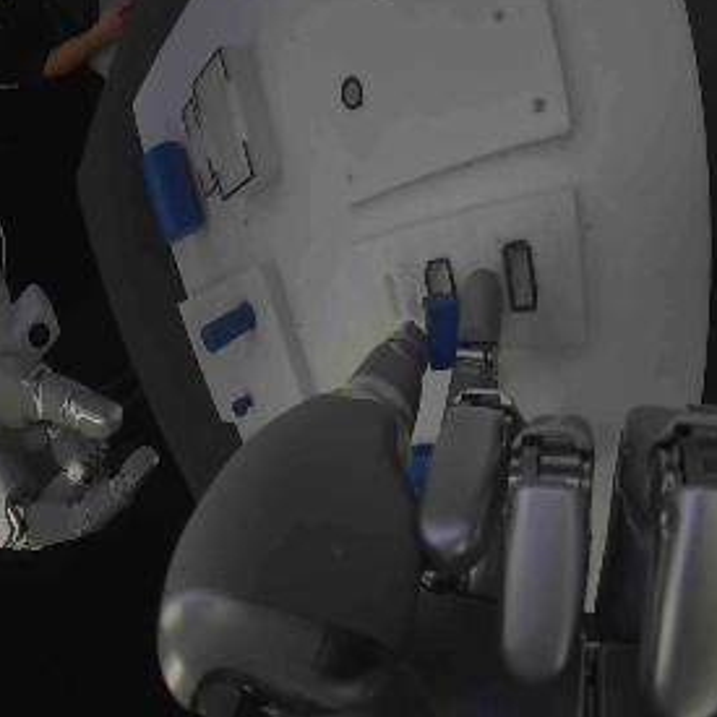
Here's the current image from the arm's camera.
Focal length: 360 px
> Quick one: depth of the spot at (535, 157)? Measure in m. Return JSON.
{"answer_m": 0.112}
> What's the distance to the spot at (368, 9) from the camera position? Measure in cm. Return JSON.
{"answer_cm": 12.1}
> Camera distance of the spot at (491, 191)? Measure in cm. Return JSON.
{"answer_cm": 12.9}
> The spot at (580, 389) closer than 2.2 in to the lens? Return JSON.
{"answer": false}
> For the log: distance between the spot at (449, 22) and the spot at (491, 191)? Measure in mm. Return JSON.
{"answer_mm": 56}
